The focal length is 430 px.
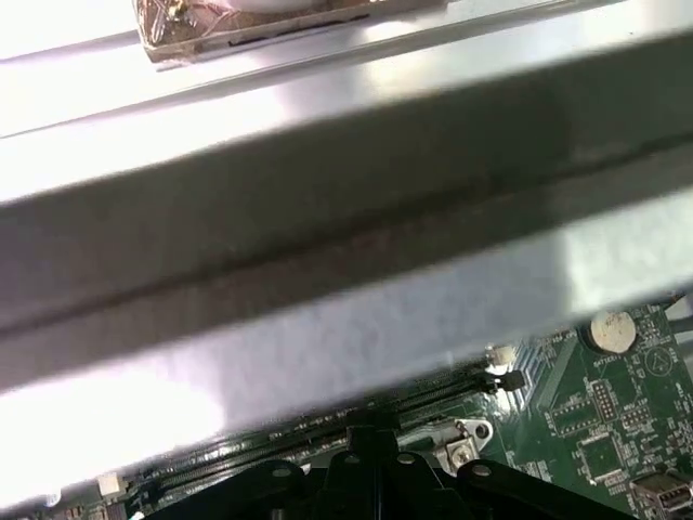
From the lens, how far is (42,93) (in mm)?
209

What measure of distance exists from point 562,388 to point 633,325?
0.134 ft

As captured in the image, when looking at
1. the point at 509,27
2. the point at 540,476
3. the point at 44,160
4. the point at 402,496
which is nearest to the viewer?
the point at 402,496

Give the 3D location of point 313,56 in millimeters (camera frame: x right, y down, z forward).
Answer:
(-17, -109, 222)

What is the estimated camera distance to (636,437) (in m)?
0.182

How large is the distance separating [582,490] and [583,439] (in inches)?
0.81

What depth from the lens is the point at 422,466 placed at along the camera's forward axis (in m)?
0.109

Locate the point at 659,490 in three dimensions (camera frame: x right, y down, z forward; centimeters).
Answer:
(12.5, 9.0, 16.9)

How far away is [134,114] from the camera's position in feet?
0.698

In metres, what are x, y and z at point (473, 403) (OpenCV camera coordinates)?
(0.053, 0.058, 0.179)

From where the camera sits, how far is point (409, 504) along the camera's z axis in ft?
0.297

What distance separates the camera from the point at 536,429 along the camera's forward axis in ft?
0.588

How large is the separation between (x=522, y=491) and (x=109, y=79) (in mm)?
245

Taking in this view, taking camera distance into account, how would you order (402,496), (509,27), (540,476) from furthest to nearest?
(509,27) > (540,476) > (402,496)

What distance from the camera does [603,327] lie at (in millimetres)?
181

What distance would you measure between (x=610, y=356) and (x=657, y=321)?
0.094 feet

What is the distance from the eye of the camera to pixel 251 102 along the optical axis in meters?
0.216

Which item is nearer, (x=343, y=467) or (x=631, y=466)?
(x=343, y=467)

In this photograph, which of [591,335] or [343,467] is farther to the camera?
[591,335]

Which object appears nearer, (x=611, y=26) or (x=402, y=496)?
(x=402, y=496)

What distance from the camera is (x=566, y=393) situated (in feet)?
0.598

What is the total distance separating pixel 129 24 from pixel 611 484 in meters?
0.313
